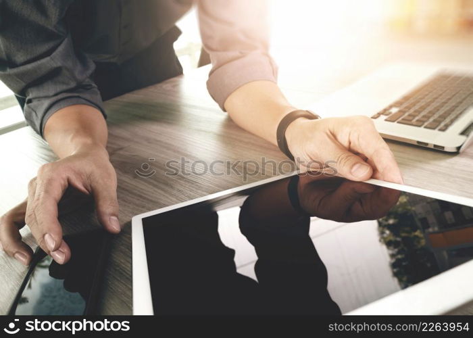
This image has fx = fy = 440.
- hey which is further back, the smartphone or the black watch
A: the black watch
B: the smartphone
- A
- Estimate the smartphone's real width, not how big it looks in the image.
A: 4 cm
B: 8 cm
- B
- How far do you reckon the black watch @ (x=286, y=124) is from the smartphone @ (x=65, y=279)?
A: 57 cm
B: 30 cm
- B
